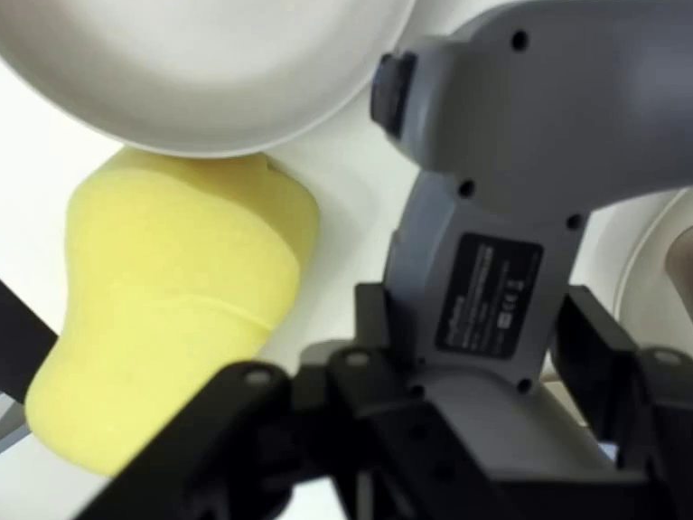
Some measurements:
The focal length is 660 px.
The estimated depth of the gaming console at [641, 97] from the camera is 133 millimeters.
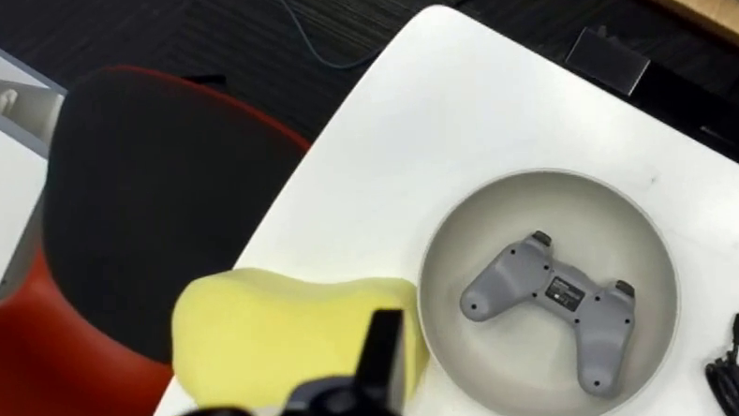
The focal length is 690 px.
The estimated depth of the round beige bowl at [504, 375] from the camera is 614 millimeters.
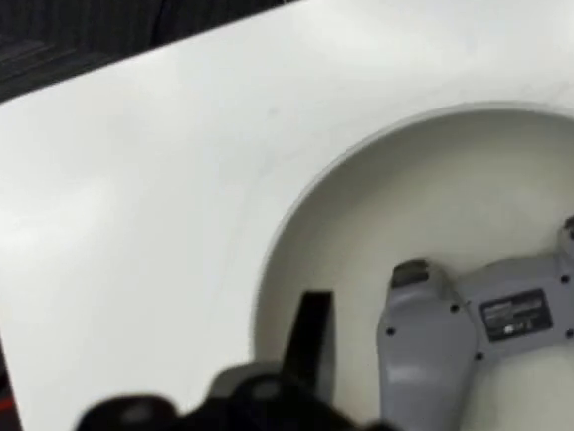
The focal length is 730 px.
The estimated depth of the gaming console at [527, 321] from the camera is 316 millimeters.
